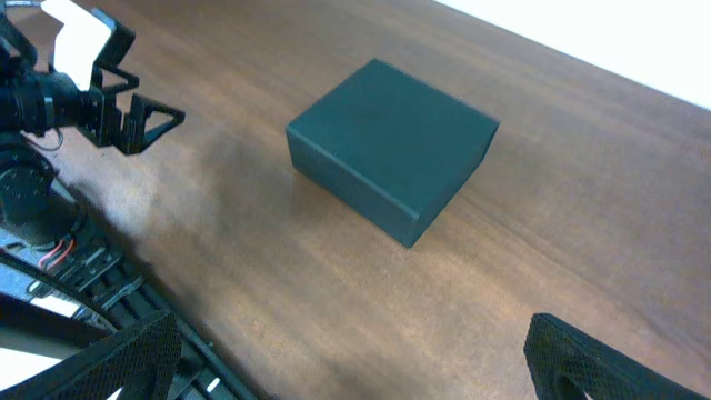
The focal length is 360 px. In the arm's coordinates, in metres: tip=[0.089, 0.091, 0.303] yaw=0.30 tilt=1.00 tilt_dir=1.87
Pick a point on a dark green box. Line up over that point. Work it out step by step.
Dark green box: pixel (391, 140)
Going straight down, the gripper lands: below the image
Offset right in the image ~ 0.045 m
Offset up in the image ~ 0.274 m
Image right, in the arm's axes = (cos(yaw), sin(yaw)) = (cos(0.30), sin(0.30)) = (0.955, 0.296)
Image up, in the arm's axes = (-sin(yaw), cos(yaw)) = (-0.296, 0.955)
Move = offset right * image right + offset up * image up = 0.045 * (0.955, 0.296) + 0.274 * (-0.296, 0.955) = (-0.038, 0.275) m
Target = tip + move = (0.089, 0.091) + (-0.038, 0.275) = (0.051, 0.366) m
Length of the move = sqrt((-0.038)**2 + 0.275**2) = 0.278 m
Already lined up (within 0.02 m)? 0.278 >= 0.02, so no
